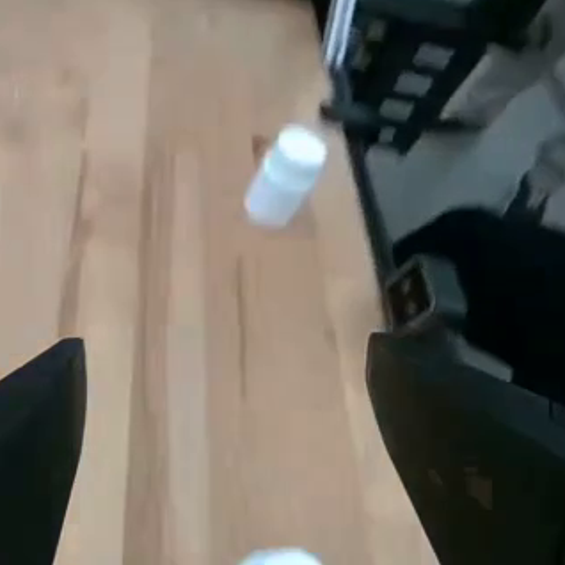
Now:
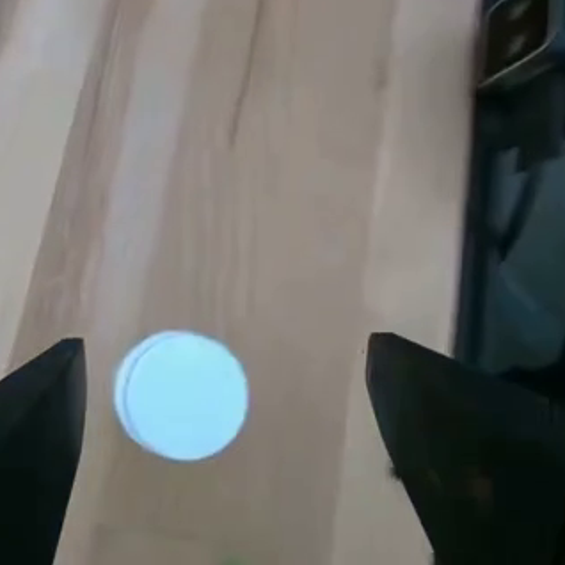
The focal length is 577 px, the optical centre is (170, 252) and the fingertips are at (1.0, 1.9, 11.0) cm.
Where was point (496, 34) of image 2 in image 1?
[395, 300]
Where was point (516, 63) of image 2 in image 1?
[416, 320]
